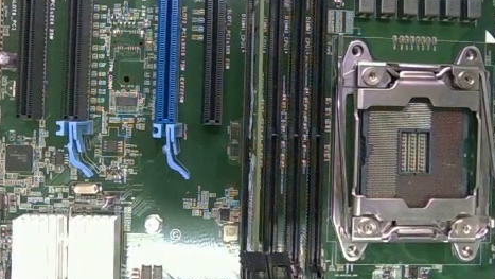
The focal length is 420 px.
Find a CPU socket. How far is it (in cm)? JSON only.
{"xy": [414, 170], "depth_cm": 19.6}
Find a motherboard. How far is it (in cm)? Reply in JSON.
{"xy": [191, 64], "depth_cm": 19.3}
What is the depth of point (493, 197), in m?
0.197
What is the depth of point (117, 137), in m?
0.191
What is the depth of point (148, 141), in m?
0.192
